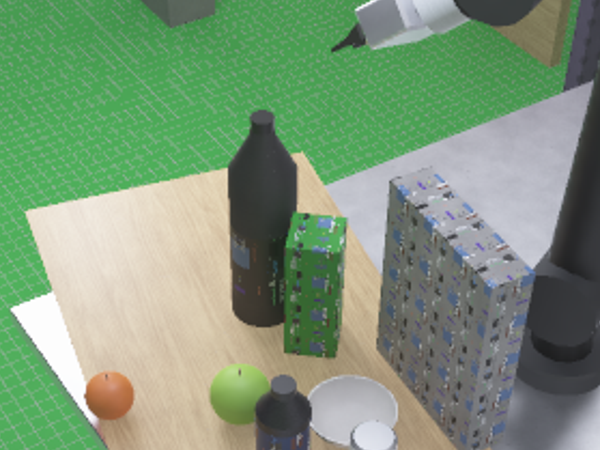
From the lens, the box at pixel [450, 308] is about one hundred forty-two centimetres away.
Measured point to point, the bottle at pixel [282, 431] and the box at pixel [450, 308] are twenty-four centimetres apart.
Between the bottle at pixel [282, 431] and the point at [186, 205], the one that lies farther from the camera is the point at [186, 205].
From the look of it, the point at [388, 237] is one hundred fifty-two centimetres from the camera.
The image puts the point at [280, 265] at a depth of one hundred sixty-one centimetres.
Between the point at [186, 205] and the point at [280, 265], the distance is thirty-one centimetres.
